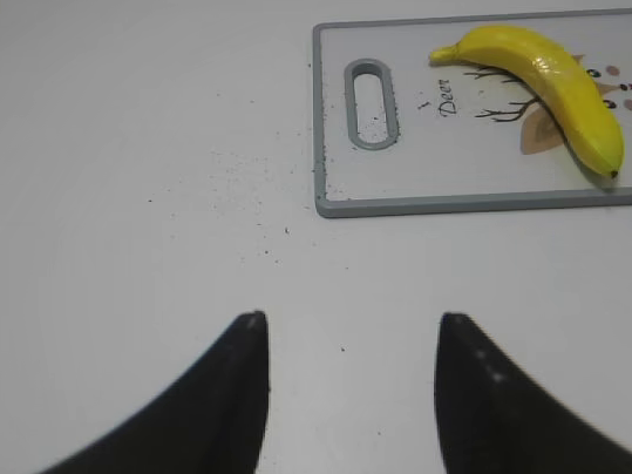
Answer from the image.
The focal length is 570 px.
Range to the cutting board near (503, 203)? -> About 403 millimeters
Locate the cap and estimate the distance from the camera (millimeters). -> No cap in view
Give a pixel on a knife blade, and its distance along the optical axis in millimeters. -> Can't see any knife blade
Find the distance between pixel (171, 442) and pixel (154, 130). -> About 440 millimeters
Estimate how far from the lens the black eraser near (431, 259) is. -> Not in the image
Along the viewing direction, how far away is pixel (226, 82)? -> About 512 millimeters
